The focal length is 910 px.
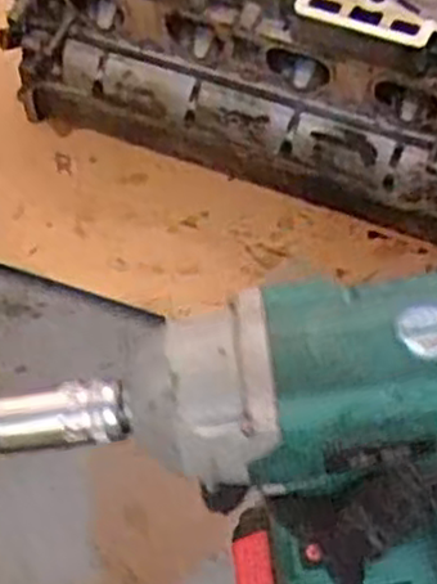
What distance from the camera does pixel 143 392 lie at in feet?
0.939

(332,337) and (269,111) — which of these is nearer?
(332,337)

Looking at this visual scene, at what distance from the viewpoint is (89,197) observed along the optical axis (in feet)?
2.803

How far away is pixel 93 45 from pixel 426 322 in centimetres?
64.0

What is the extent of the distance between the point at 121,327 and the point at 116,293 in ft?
0.129

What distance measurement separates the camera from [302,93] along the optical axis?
2.583ft

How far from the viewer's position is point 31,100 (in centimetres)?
89.9

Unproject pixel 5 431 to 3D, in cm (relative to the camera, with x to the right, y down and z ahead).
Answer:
(-7.1, 4.7, 30.6)

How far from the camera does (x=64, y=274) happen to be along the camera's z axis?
0.804m

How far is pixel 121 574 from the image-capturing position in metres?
0.636

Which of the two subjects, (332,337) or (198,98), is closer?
(332,337)

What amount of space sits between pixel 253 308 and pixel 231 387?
30 millimetres

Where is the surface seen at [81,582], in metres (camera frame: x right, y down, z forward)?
(-0.097, 0.205, 0.634)

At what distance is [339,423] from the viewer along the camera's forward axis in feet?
0.911

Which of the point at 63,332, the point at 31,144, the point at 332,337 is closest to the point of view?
the point at 332,337

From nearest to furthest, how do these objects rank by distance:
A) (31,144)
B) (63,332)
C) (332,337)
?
(332,337) < (63,332) < (31,144)

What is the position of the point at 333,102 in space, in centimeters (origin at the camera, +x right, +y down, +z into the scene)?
(9.7, -15.8, 78.1)

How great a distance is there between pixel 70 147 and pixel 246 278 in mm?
226

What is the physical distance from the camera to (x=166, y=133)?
85.6 centimetres

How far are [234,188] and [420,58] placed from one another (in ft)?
0.721

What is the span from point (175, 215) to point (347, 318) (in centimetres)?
56.3

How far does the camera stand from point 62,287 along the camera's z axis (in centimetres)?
79.5
